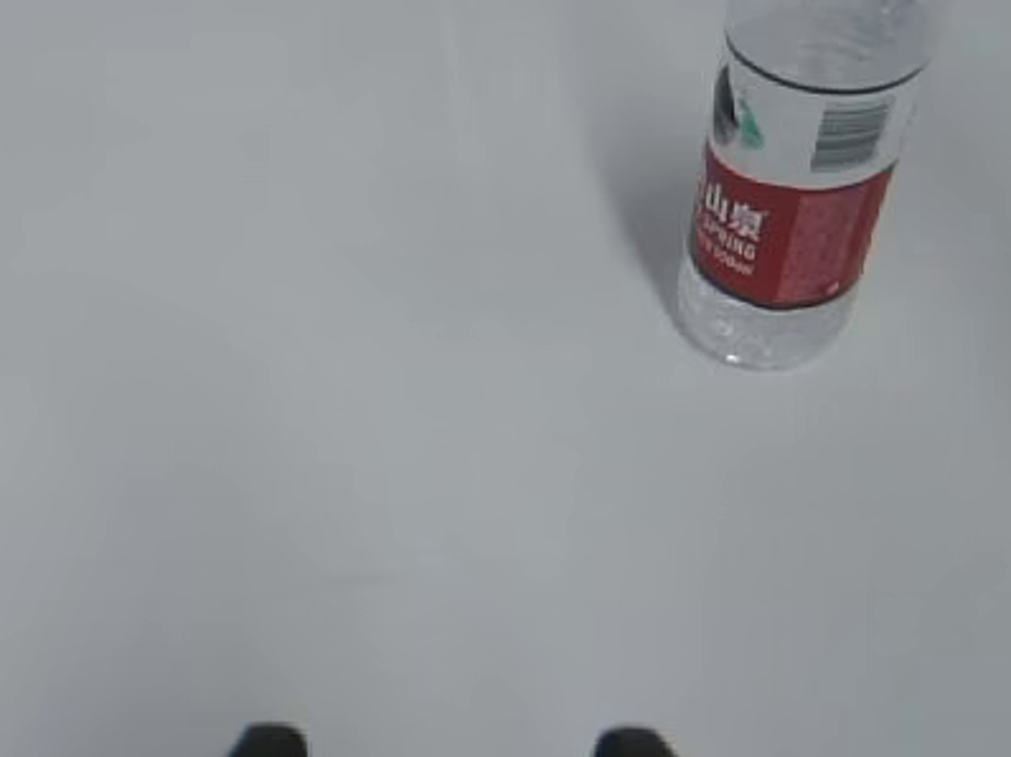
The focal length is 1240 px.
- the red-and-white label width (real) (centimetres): 5.1
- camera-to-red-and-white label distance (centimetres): 34.6
